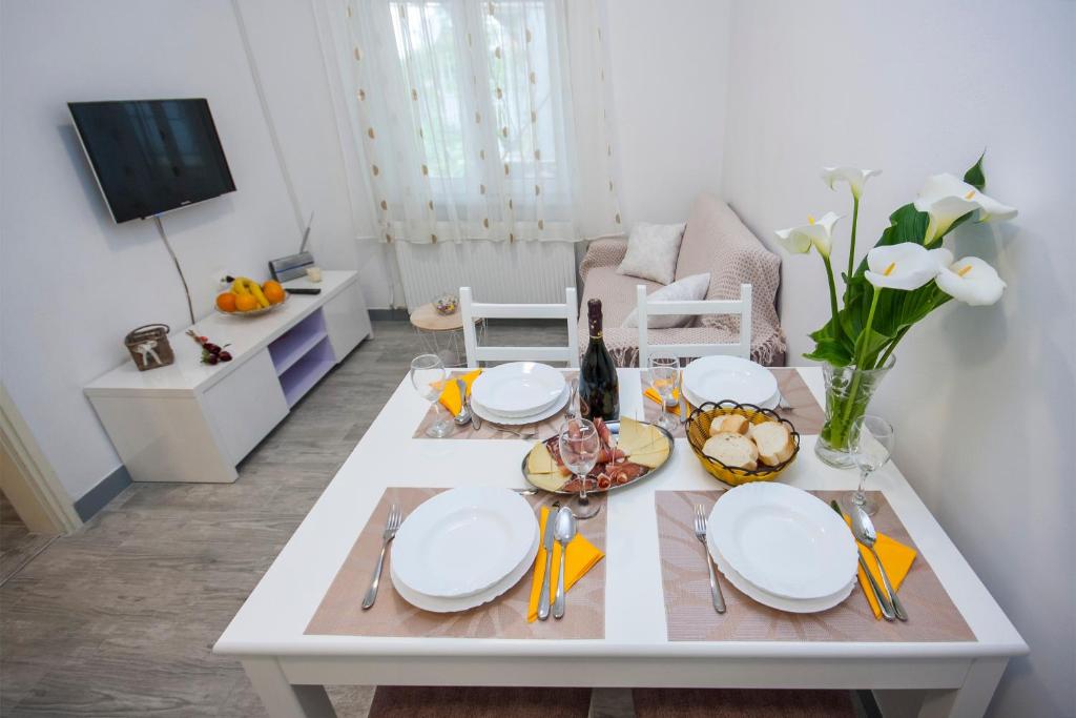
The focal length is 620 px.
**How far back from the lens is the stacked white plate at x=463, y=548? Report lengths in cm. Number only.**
102.6

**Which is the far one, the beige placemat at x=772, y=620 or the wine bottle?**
wine bottle

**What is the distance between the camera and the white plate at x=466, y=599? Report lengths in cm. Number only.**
93.5

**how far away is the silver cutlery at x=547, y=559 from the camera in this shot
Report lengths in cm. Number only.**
100.5

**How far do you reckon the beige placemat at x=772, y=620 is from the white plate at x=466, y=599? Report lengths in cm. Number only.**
44.9

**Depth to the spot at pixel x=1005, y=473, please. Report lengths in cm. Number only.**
105.7

